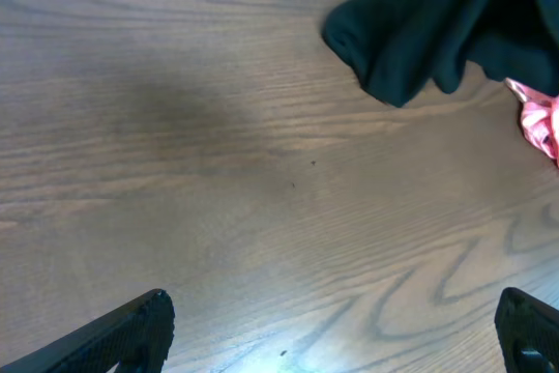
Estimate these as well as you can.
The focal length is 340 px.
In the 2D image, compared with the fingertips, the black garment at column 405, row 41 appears higher.
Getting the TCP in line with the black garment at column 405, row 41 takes 10.3 centimeters to the right and 4.9 centimeters up.
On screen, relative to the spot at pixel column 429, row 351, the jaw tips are higher.
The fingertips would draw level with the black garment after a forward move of 41.9 centimeters.
